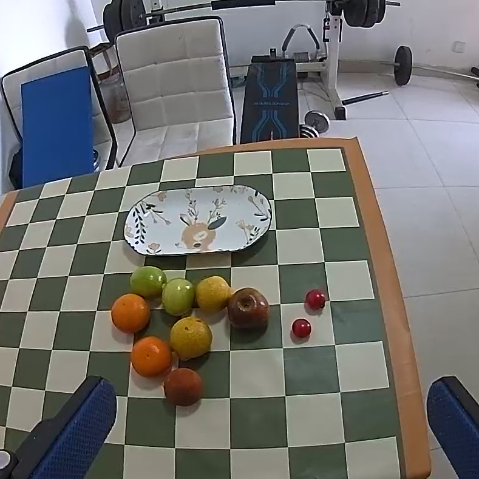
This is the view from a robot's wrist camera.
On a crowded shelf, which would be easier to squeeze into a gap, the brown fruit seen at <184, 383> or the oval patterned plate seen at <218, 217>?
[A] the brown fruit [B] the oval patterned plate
[A]
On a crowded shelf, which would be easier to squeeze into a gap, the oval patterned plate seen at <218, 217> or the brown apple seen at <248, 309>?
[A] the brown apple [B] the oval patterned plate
[A]
